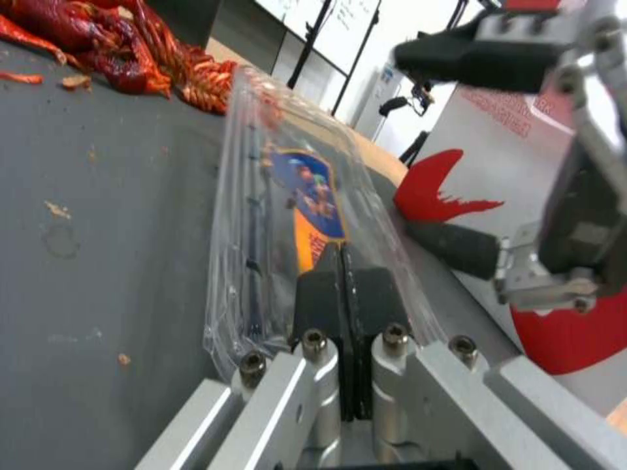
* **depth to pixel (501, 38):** 11.2 cm.
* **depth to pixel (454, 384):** 7.4 cm.
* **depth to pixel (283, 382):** 8.0 cm.
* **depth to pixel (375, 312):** 10.8 cm.
